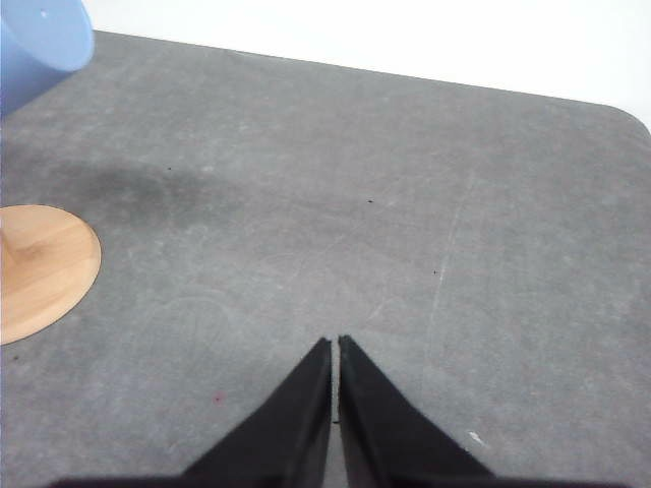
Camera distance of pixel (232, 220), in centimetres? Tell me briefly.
Pixel (232, 220) has a depth from the camera of 46.9 centimetres.
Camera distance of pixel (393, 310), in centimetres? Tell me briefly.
Pixel (393, 310) has a depth from the camera of 41.2 centimetres.
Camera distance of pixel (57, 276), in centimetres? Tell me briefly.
Pixel (57, 276) has a depth from the camera of 39.0 centimetres.
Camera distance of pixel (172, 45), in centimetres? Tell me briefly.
Pixel (172, 45) has a depth from the camera of 69.9 centimetres.
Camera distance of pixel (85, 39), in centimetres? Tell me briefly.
Pixel (85, 39) has a depth from the camera of 25.1 centimetres.
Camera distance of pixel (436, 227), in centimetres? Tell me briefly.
Pixel (436, 227) has a depth from the camera of 48.7 centimetres.
